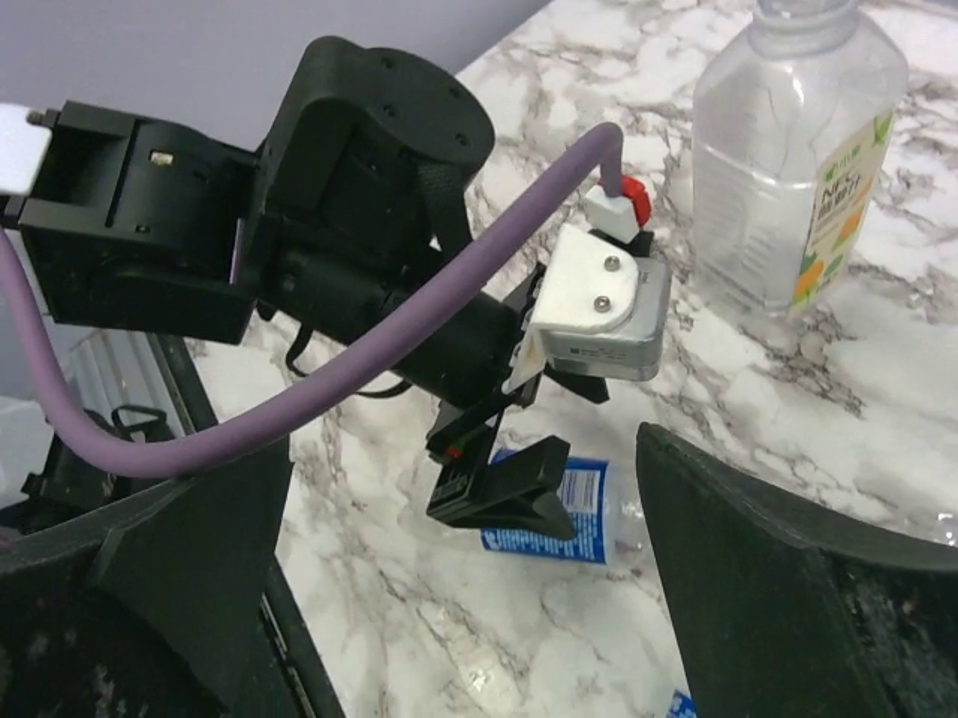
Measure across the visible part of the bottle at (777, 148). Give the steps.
True span ≈ 10.2 cm
Edges: (694, 122), (876, 180)
Apparent span = √((876 − 694)² + (180 − 122)²) = 191 px
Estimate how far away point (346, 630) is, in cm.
40.8
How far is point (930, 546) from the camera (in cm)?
7.0
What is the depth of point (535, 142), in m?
0.577
